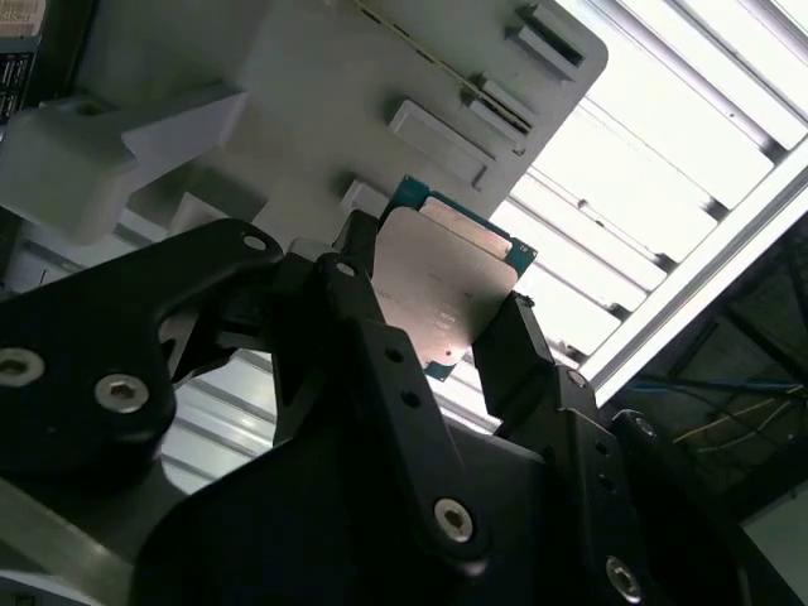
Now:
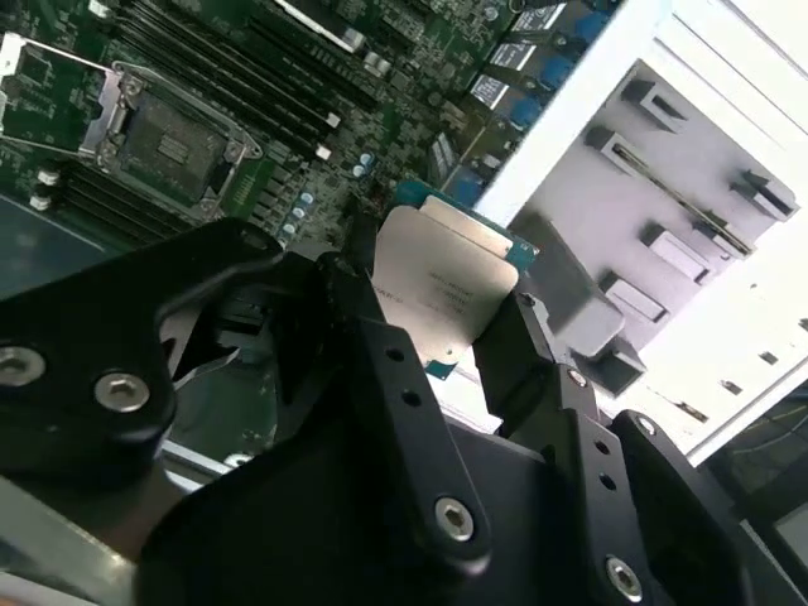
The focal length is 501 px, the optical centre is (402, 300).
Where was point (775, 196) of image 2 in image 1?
[553, 34]
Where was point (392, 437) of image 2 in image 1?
on the gripper
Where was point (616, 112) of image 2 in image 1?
out of view
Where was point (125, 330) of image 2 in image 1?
on the gripper
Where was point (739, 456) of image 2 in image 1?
[703, 454]
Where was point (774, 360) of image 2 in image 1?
[623, 314]
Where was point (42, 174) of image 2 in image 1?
out of view
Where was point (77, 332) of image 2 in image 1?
on the gripper
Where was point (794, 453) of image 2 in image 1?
[763, 452]
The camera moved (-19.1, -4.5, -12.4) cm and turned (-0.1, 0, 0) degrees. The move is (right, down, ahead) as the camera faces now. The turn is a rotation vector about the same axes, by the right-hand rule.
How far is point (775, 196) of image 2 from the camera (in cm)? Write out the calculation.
Match in image 1: (553, 34)
Lens distortion: small
Without the rotation = (553, 34) rotated by (0.1, 0, 0) degrees = (553, 33)
Shift in x = 553 − 775 = -222 px
Pixels from centre = 553 − 402 = 151 px
Depth = (focal length × move right − pixels from centre × move ahead) ÷ shift = (501 × (-19.1) − 151 × (-12.4)) ÷ (-222) = (-9569.1 − (-1872.4)) ÷ (-222) = -7696.7 ÷ (-222) = 34.7 cm
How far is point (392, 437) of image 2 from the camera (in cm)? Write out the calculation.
Match in image 1: it moves with the camera, so can't triangulate
Depth ≈ 6.9 cm
